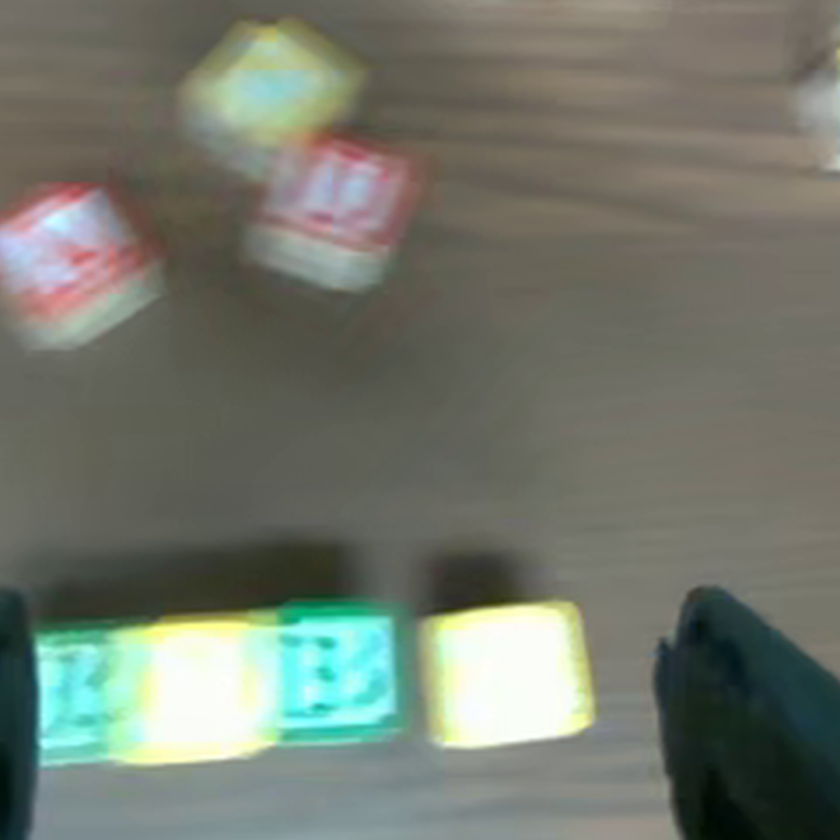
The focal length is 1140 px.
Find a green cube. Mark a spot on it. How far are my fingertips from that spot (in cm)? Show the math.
Where the fingertips would meet: pixel (330, 656), depth ≈ 9.5 cm
Green cube: pixel (337, 635), depth ≈ 26.9 cm
Forward = object depth - fingertip depth = 26.9 - 9.5 = 17.4 cm
Right of the fingertips ≈ 0.0 cm
Down from the fingertips ≈ 5.7 cm
Distance = sqrt(forward^2 + right^2 + down^2) = sqrt(17.4^2 + 0.0^2 + 5.7^2) = 18.3 cm
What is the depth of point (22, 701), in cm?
9.4
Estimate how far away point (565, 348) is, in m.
0.335
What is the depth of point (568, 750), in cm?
29.5
